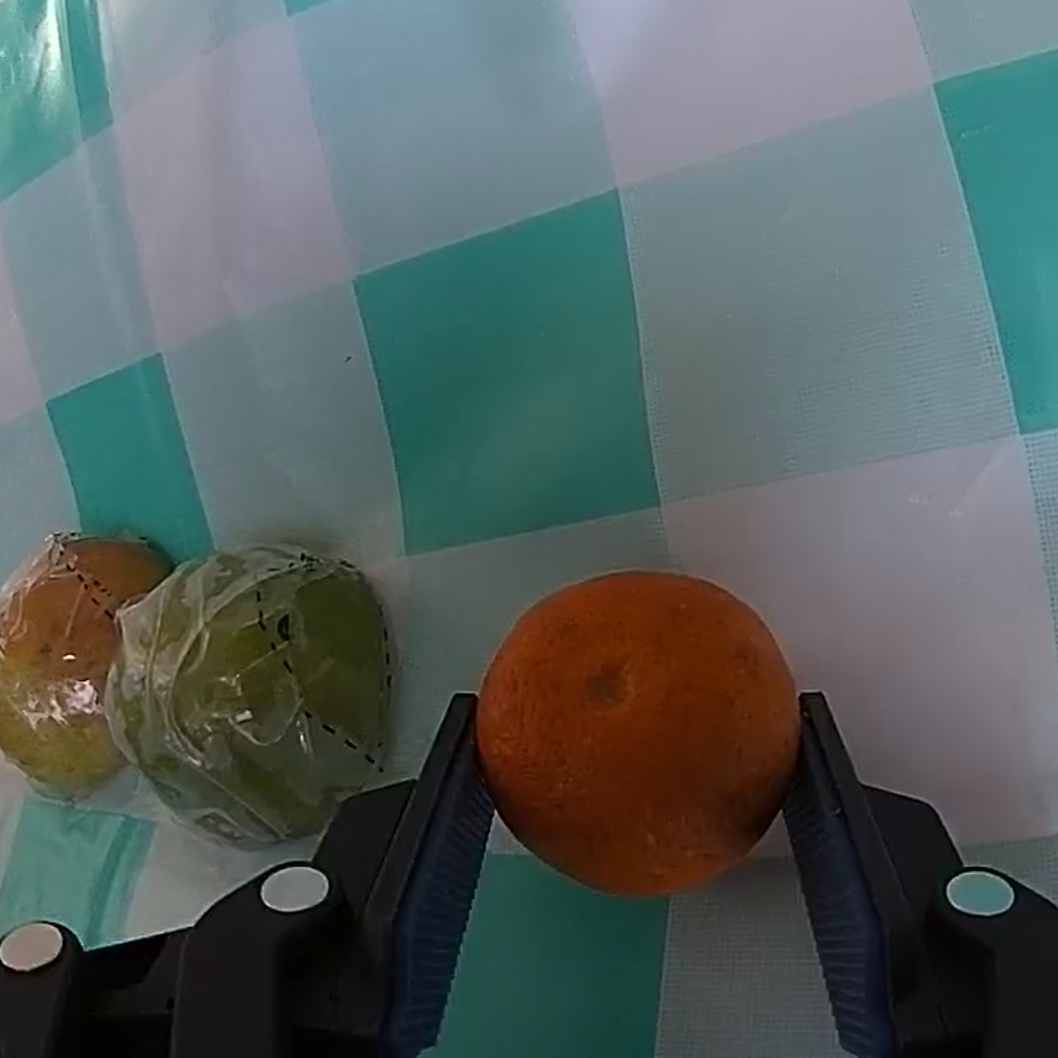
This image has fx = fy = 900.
- If image x increased to the left instead, would the x of the green fruit at pixel (247, 695) minus the x of the large orange at pixel (635, 702) be negative or positive?
- Positive
- In an unmirrored copy of the camera image, which side of the green fruit at pixel (247, 695) would the large orange at pixel (635, 702) appear on: left or right?
- Right
